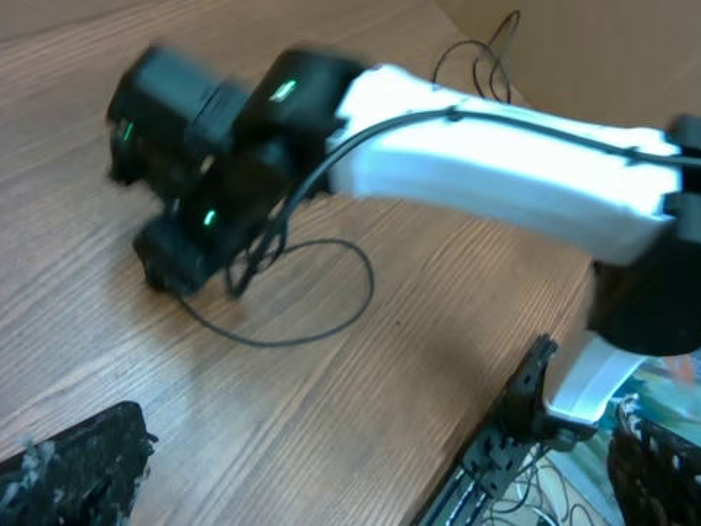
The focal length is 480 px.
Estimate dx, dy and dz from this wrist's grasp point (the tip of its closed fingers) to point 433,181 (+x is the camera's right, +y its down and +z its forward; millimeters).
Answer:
(42, -81, 177)

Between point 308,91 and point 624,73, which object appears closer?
point 308,91

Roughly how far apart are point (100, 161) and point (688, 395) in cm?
130.9

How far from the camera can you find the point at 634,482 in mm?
83

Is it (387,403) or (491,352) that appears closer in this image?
(387,403)

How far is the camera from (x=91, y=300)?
0.517 metres

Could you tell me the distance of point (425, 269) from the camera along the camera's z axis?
68.5 cm

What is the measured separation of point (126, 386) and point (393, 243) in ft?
1.239

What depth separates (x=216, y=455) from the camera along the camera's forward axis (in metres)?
0.500

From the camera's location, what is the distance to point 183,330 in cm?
53.6

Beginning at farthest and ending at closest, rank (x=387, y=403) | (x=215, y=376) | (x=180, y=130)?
(x=387, y=403)
(x=215, y=376)
(x=180, y=130)

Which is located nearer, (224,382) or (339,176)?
(339,176)

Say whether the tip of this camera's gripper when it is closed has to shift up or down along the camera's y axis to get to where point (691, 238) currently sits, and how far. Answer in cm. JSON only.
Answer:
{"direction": "up", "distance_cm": 4.6}

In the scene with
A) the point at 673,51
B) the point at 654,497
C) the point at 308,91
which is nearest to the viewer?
the point at 654,497

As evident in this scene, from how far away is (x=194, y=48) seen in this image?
69.3 cm

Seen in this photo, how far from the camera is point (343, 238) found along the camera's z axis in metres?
0.657

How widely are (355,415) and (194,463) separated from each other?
182 millimetres

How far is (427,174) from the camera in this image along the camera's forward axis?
0.269m

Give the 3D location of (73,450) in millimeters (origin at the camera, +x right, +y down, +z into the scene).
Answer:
(-43, 29, 76)

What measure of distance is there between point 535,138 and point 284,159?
0.144 metres

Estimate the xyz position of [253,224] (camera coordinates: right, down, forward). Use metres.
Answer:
(-0.073, -0.029, 0.365)

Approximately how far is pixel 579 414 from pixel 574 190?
286 millimetres

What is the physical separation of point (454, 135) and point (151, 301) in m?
0.409

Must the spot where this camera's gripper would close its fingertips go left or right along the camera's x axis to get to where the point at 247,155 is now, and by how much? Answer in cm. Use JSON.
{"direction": "left", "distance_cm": 6.9}

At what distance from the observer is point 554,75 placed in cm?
87.9

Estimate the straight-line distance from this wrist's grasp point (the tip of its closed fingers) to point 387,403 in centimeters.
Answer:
51.3

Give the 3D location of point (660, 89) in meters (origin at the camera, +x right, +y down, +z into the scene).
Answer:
(0.530, -0.296, 0.768)
